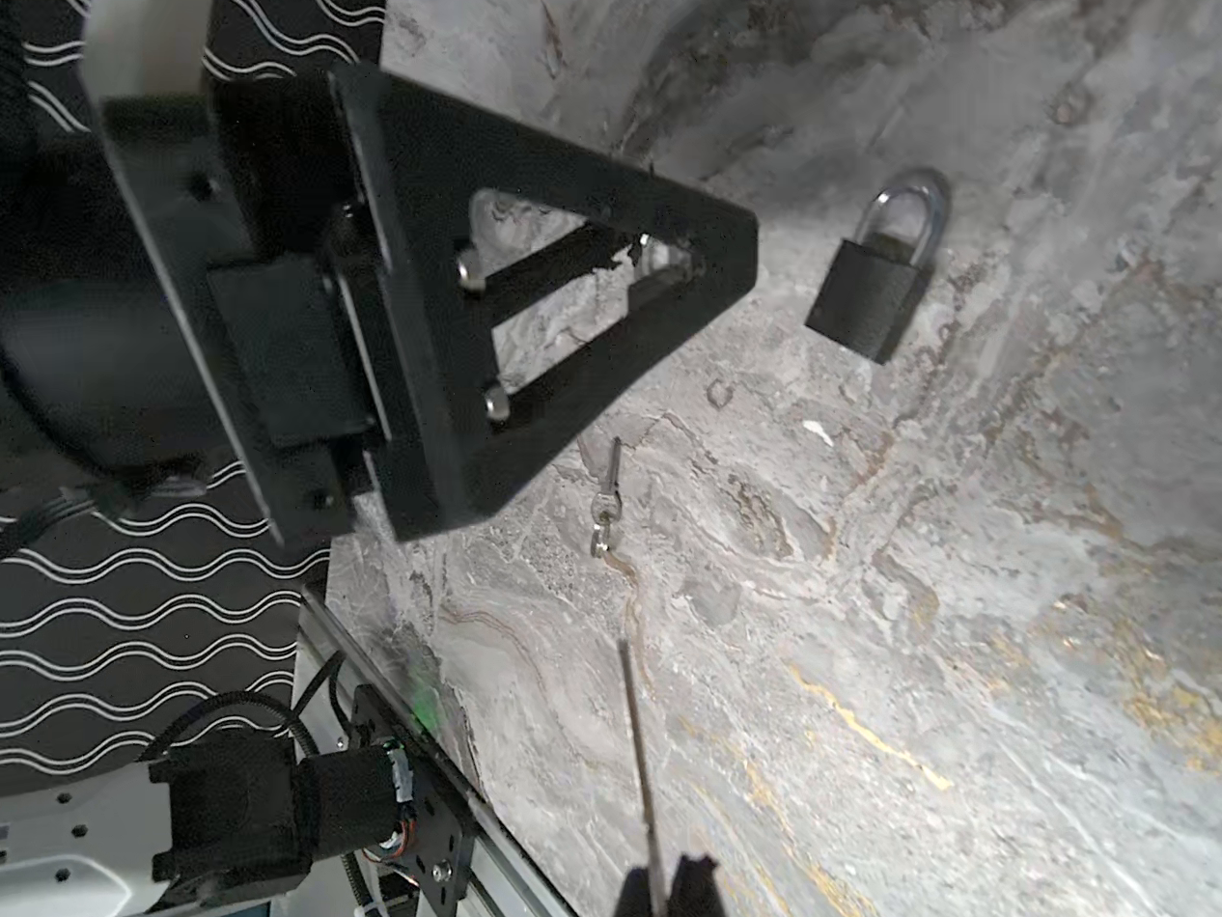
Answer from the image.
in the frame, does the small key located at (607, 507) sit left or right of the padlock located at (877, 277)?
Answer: Left
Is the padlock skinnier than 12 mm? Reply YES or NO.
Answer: NO
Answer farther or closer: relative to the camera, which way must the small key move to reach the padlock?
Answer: Closer
